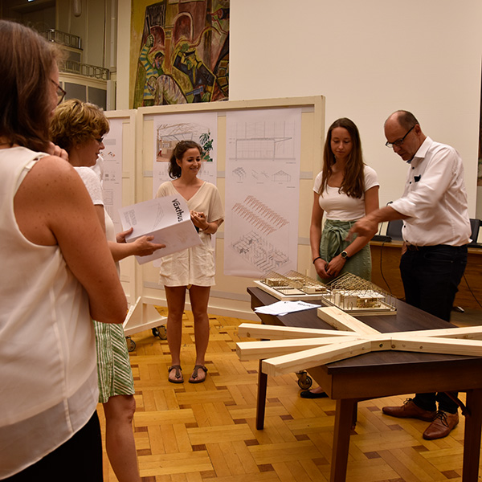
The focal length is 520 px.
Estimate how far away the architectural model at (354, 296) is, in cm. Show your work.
Endpoints: (327, 285), (396, 313)
Real size ≈ 34.8 cm
Size in the image = √((396 - 327)² + (313 - 285)²) = 74 px
Distance from the camera = focal length · real size / size in the image = 520 · 34.8 / 74 = 244.5 cm
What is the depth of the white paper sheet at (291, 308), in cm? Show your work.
Endpoints: (254, 307), (318, 307)
Real size ≈ 29.9 cm
Size in the image = 318 - 254 = 64 px
Distance from the camera = focal length · real size / size in the image = 520 · 29.9 / 64 = 242.9 cm
